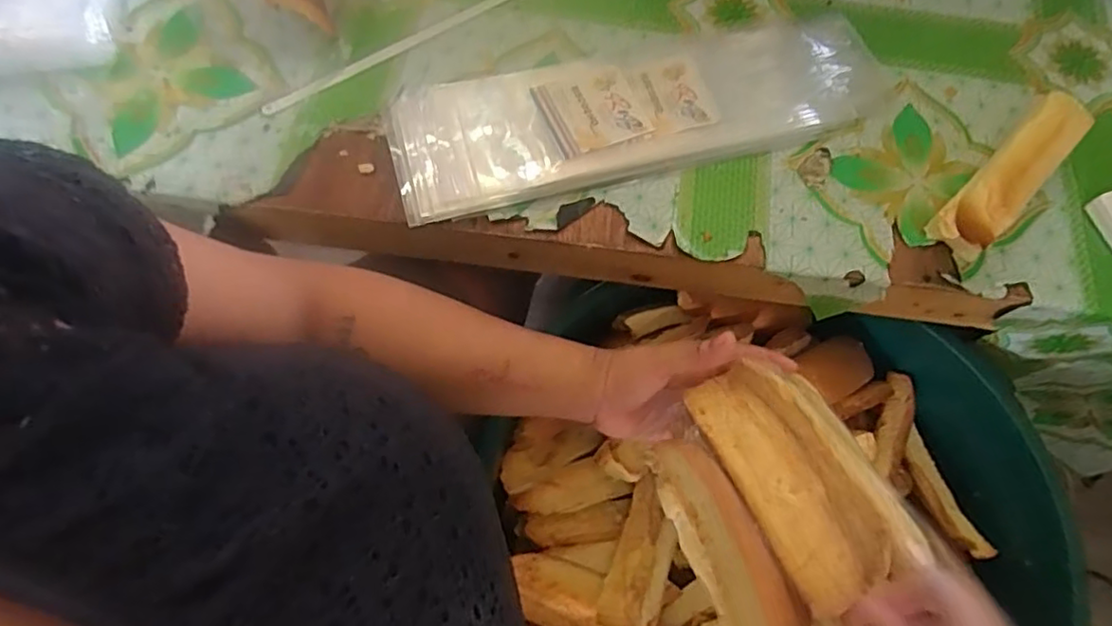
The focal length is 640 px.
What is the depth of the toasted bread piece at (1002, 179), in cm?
46.7
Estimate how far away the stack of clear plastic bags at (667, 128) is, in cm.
48.9
